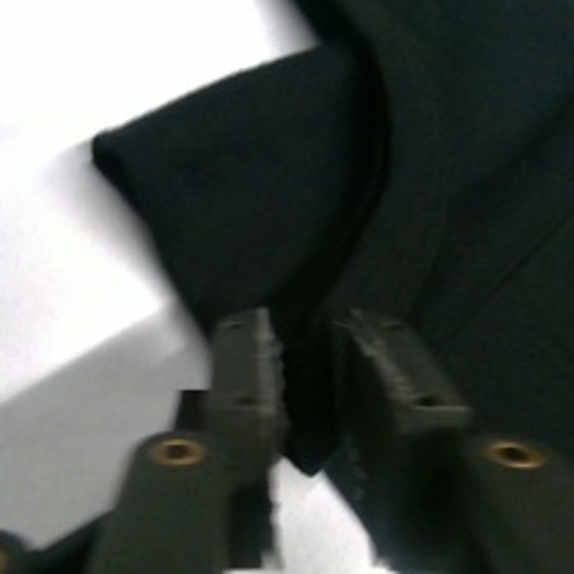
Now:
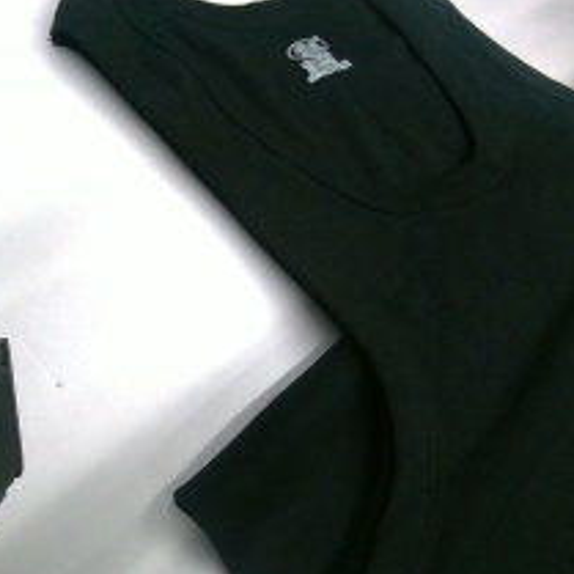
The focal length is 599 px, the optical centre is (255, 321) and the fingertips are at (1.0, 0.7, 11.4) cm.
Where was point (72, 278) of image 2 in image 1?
out of view
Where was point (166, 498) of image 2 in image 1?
[80, 156]
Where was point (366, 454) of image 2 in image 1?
[350, 167]
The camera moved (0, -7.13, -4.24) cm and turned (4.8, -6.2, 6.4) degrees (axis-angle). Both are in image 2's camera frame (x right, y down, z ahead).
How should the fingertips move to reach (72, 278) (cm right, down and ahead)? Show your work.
Match in image 1: out of view, so can't triangulate
Depth ≈ 18.9 cm
Right of the camera = (x − centre x) × depth ÷ focal length = (72 − 255) × 18.9 ÷ 599 = -5.8 cm
Down from the camera = (y − centre y) × depth ÷ focal length = (278 − 321) × 18.9 ÷ 599 = -1.4 cm
From the fingertips = (right, down, depth) − fingertips = (-5.8, -1.4, 18.9) − (1.0, 0.7, 11.4) = (-6.8, -2.1, 7.5) cm
Is that point where the fingertips would close? no
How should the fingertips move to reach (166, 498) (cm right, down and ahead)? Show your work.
Match in image 1: (80, 156)
Lens distortion: small
Corrected for the turn = (80, 156) rotated by (-4.8, 6.2, -6.4) degrees = (137, 228)
Disparity in y = 228 − 498 = -270 px
Pixels from centre = 228 − 321 = -93 px
Depth = (focal length × move down − pixels from centre × move ahead) ÷ disparity = (599 × (-7.13) − (-93) × (-4.24)) ÷ (-270) = (-4270.87 − 394.32) ÷ (-270) = -4665.19 ÷ (-270) = 17.3 cm
Right of the camera = (x − centre x) × depth ÷ focal length = (166 − 255) × 17.3 ÷ 599 = -2.6 cm
Down from the camera = (y − centre y) × depth ÷ focal length = (498 − 321) × 17.3 ÷ 599 = 5.1 cm
From the fingertips = (right, down, depth) − fingertips = (-2.6, 5.1, 17.3) − (1.0, 0.7, 11.4) = (-3.6, 4.4, 5.9) cm
Is that point where the fingertips would close? no
